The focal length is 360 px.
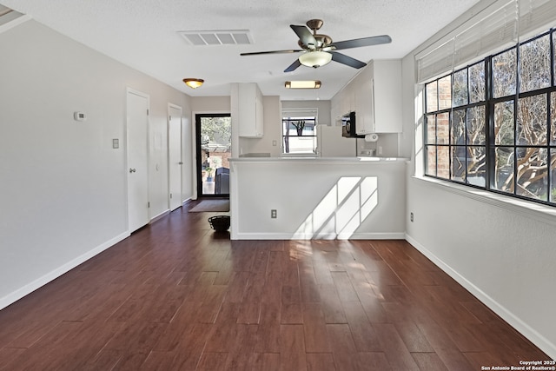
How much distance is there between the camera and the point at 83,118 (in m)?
3.79

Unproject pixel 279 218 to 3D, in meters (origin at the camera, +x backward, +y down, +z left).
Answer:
(-4.65, 0.43, -0.02)

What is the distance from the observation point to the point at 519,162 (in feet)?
8.01

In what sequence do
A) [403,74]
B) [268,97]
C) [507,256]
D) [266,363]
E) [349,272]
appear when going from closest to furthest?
1. [266,363]
2. [507,256]
3. [349,272]
4. [403,74]
5. [268,97]

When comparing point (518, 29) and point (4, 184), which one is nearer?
point (518, 29)

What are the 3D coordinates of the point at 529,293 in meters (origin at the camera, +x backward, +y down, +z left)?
(-2.20, 0.66, -1.54)

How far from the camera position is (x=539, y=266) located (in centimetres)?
212

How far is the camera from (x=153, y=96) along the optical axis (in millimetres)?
5797

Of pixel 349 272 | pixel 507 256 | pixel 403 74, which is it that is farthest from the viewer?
pixel 403 74

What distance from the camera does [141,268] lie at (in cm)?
362

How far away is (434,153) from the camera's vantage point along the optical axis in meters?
3.87

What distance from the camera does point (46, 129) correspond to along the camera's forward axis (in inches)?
128

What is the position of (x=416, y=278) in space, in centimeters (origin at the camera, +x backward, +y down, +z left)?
(-323, 83, -124)

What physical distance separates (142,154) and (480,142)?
444 cm

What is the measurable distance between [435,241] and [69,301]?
335cm

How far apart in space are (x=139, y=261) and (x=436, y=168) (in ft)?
10.8

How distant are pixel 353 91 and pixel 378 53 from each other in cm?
146

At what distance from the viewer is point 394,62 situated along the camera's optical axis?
454cm

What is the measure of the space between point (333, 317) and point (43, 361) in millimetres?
1770

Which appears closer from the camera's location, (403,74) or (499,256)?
(499,256)

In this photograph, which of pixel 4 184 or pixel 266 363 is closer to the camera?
pixel 266 363

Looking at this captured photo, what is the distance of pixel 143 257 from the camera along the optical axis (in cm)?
396

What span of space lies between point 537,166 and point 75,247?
4.04 m
